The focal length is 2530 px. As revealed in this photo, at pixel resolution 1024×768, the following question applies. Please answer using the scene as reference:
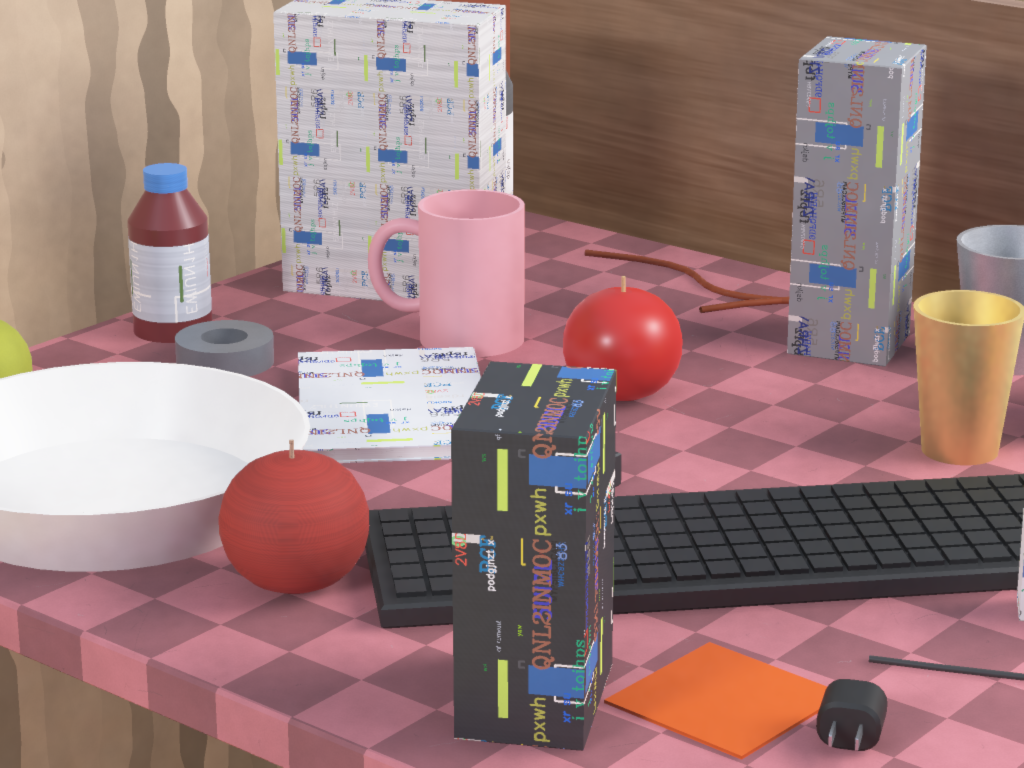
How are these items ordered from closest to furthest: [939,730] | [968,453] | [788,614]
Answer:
[939,730], [788,614], [968,453]

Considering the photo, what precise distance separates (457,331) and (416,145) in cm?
15.2

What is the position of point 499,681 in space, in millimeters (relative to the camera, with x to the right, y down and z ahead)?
(-6, 143, 1218)

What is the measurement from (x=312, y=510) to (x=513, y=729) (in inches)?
7.50

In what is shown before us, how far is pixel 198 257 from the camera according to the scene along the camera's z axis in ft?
5.758

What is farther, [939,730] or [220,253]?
[220,253]

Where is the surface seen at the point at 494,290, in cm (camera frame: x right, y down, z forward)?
(-1.2, -6.4, 172.4)

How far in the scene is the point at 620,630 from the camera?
1.345 meters

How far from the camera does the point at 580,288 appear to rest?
6.153 ft

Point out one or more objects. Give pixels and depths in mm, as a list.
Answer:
- tile (722,699): 1268 mm

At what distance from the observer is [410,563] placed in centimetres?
138.6

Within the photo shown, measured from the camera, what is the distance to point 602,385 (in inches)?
48.32

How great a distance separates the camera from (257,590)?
4.565ft

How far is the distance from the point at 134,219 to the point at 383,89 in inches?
7.84

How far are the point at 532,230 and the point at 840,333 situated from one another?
1.196 feet

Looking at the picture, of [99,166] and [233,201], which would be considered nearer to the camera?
[99,166]

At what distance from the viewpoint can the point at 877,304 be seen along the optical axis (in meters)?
1.706

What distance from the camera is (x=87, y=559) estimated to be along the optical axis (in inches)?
55.36
